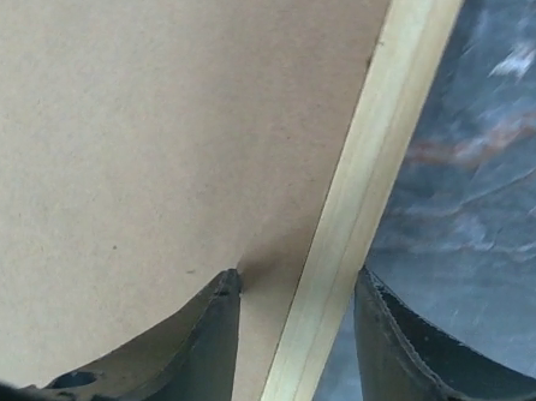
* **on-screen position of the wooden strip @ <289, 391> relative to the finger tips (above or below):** Below.
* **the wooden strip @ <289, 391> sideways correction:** 0.002 meters left.
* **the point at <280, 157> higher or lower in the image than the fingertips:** Higher.
